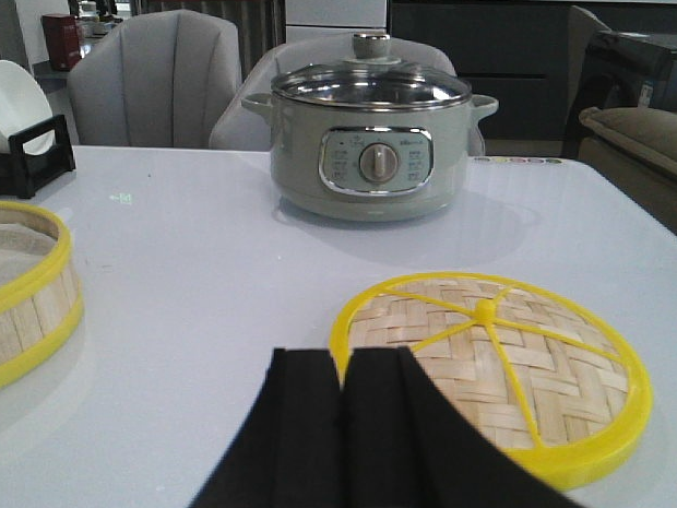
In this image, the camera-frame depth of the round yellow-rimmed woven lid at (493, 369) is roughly 14 inches.
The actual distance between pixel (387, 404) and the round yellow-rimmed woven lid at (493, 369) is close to 11 inches.
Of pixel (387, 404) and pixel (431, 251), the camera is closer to pixel (387, 404).
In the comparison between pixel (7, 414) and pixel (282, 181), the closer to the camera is pixel (7, 414).
